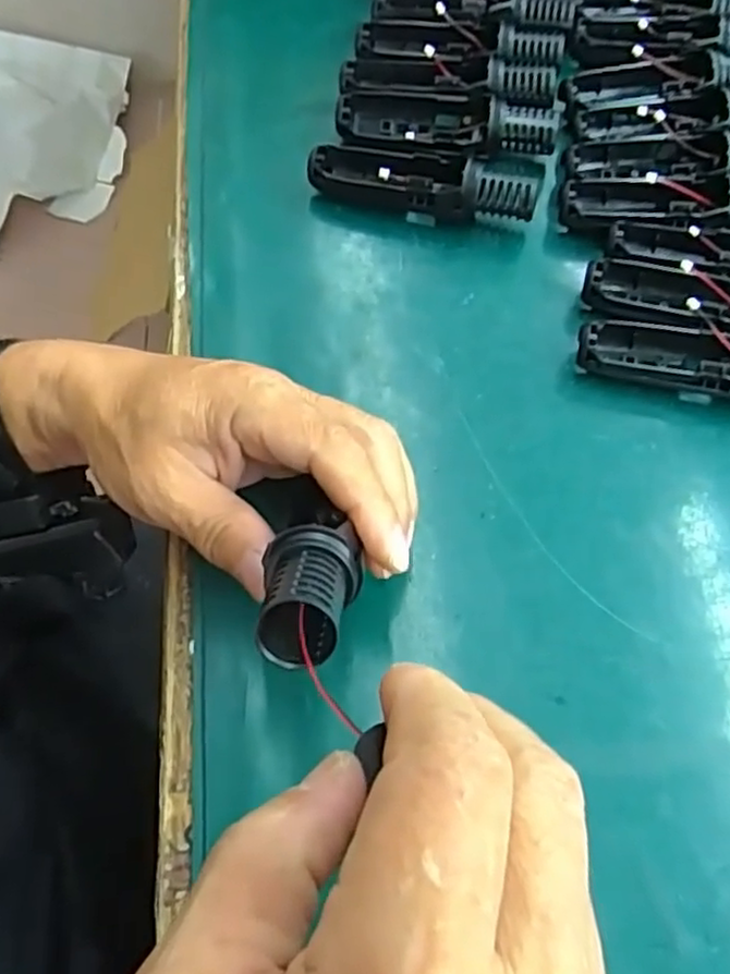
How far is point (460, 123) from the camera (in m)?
0.402
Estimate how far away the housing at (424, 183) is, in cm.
39.6
